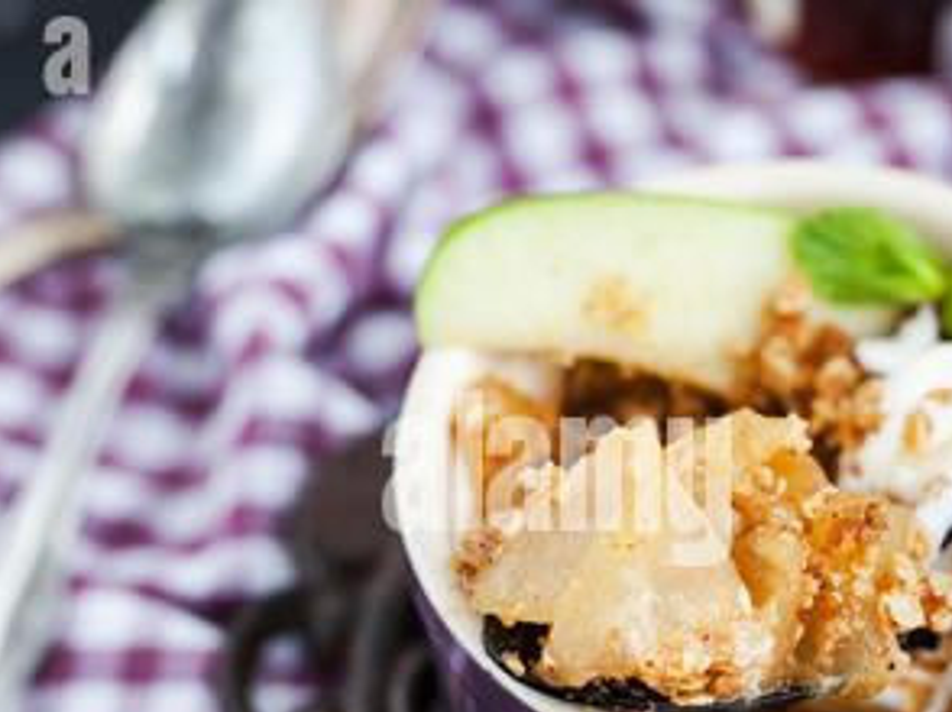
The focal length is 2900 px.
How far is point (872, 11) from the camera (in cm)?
46.8
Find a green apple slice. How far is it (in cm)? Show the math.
Position in the image: (613, 283)
Edge pixels: (422, 283), (892, 312)
Apparent span = √((892 - 422)² + (312 - 283)²) = 471 px
Physical span ≈ 5.8 cm
Distance = focal length · physical span / apparent span = 2900 · 5.8 / 471 = 35.7 cm
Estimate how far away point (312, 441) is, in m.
0.431
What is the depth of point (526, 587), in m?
0.324
